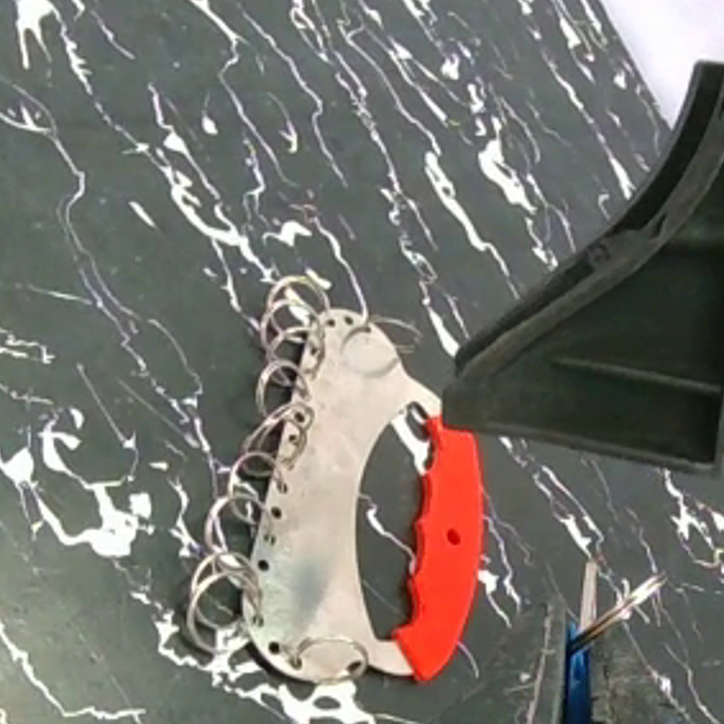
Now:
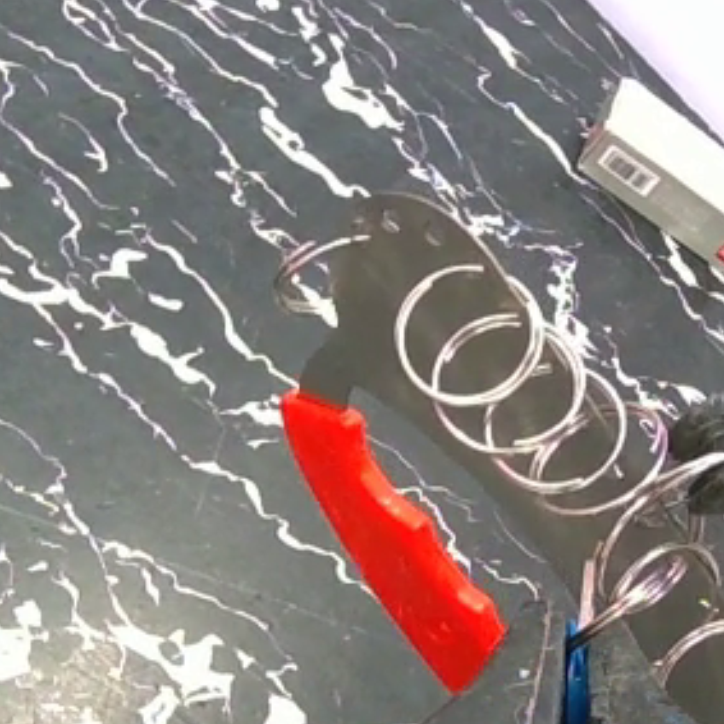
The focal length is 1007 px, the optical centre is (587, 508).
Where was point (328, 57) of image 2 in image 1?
[488, 133]
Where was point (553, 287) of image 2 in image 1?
hidden
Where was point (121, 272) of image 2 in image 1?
[288, 239]
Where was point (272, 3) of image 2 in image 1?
[453, 74]
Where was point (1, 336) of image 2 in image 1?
[178, 253]
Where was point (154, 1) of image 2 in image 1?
[363, 35]
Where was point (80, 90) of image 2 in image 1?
[289, 81]
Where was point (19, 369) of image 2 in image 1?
[185, 287]
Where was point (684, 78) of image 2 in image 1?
out of view
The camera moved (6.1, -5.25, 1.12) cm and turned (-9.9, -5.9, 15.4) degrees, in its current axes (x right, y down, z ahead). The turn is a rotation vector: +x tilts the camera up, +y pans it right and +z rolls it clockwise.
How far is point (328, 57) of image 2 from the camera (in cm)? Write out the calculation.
Match in image 1: (488, 133)
Lens distortion: small
With the camera's turn undone = (488, 133) rotated by (9.9, 5.9, -15.4) degrees = (460, -44)
Shift in x = 460 - 328 = 132 px
Pixels from centre = 460 - 587 = -127 px
Depth = (focal length × move right - pixels from centre × move ahead) / shift = (1007 × 6.1 - (-127) × 1.12) / 132 = (6142.7 - (-142.24)) / 132 = 6284.94 / 132 = 47.6 cm
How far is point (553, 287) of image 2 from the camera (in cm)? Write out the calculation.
Match in image 1: hidden, so can't triangulate
Depth by eye ≈ 49.1 cm
